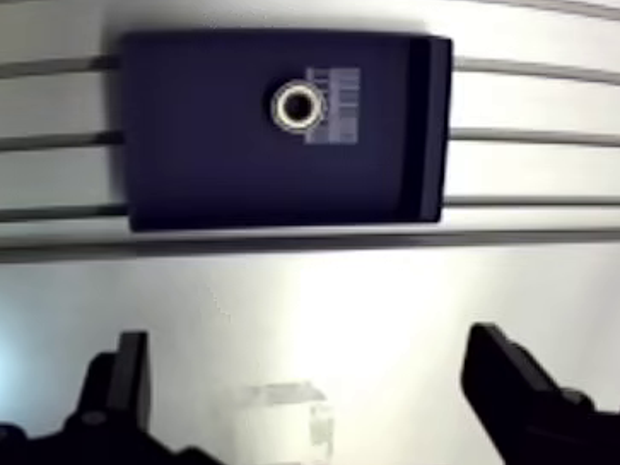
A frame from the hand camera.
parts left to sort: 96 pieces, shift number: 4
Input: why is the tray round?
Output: it isn't round, it's rectangular
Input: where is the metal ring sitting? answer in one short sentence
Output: the metal ring is in the tray.
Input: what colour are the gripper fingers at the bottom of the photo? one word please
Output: black
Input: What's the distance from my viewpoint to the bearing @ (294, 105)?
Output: 421 millimeters
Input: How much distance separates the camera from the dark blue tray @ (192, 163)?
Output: 425 millimeters
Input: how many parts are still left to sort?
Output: 96 pieces
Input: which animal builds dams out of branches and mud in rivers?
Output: the beaver
